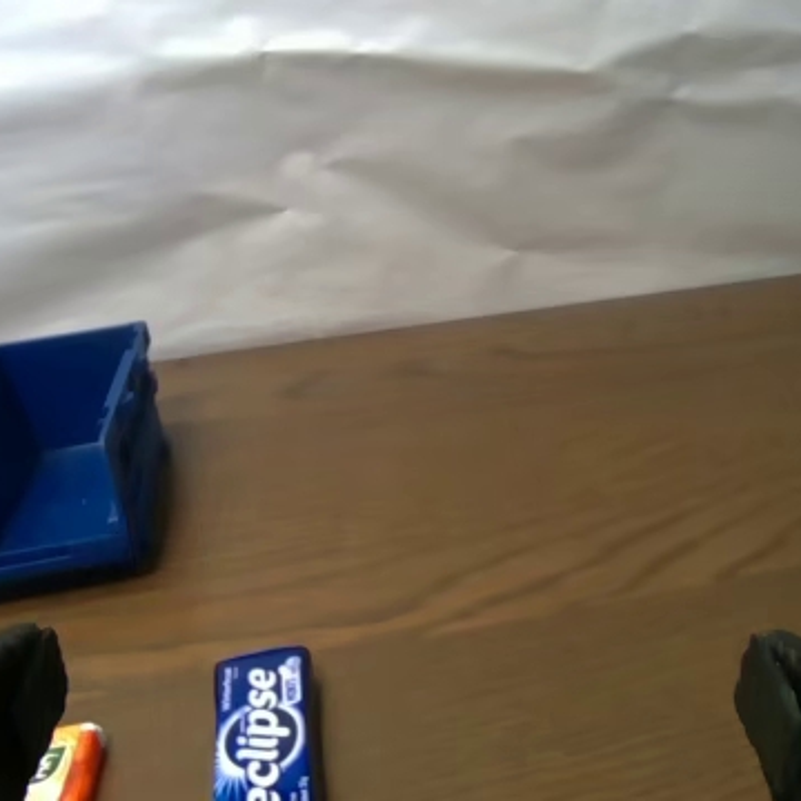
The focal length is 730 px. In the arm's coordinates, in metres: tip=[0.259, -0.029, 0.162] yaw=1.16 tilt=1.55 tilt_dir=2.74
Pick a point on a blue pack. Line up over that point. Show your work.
Blue pack: pixel (263, 724)
Going straight down, the gripper lands: below the image
Offset right in the image ≈ -0.069 m
Offset up in the image ≈ 0.102 m
Image right, in the arm's axes = (cos(yaw), sin(yaw)) = (cos(1.16), sin(1.16)) = (0.399, 0.917)
Image up, in the arm's axes = (-sin(yaw), cos(yaw)) = (-0.917, 0.399)
Move = offset right × image right + offset up × image up = -0.069 × (0.399, 0.917) + 0.102 × (-0.917, 0.399) = (-0.121, -0.023) m
Goal = tip + move = (0.259, -0.029) + (-0.121, -0.023) = (0.138, -0.052) m
Length of the move = √((-0.121)² + (-0.023)²) = 0.123 m
Already lined up (within 0.02 m)? 0.123 ≥ 0.02, so no
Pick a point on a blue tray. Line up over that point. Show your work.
Blue tray: pixel (34, 501)
Going straight down, the gripper lands: below the image
Offset right in the image ≈ -0.249 m
Offset up in the image ≈ 0.276 m
Image right, in the arm's axes = (cos(yaw), sin(yaw)) = (cos(1.16), sin(1.16)) = (0.399, 0.917)
Image up, in the arm's axes = (-sin(yaw), cos(yaw)) = (-0.917, 0.399)
Move = offset right × image right + offset up × image up = -0.249 × (0.399, 0.917) + 0.276 × (-0.917, 0.399) = (-0.352, -0.118) m
Goal = tip + move = (0.259, -0.029) + (-0.352, -0.118) = (-0.093, -0.147) m
Length of the move = √((-0.352)² + (-0.118)²) = 0.371 m
Already lined up (within 0.02 m)? 0.371 ≥ 0.02, so no
